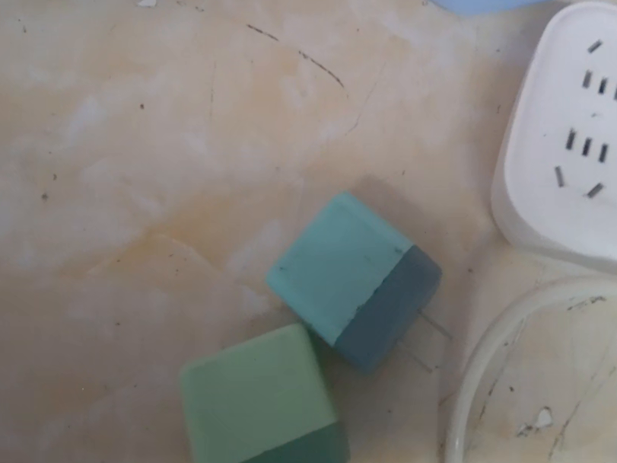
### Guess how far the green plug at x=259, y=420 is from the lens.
6.5 inches

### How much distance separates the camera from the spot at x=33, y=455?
7.9 inches

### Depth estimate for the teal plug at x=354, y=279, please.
6.7 inches

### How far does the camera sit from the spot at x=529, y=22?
8.4 inches

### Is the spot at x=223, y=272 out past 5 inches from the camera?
yes

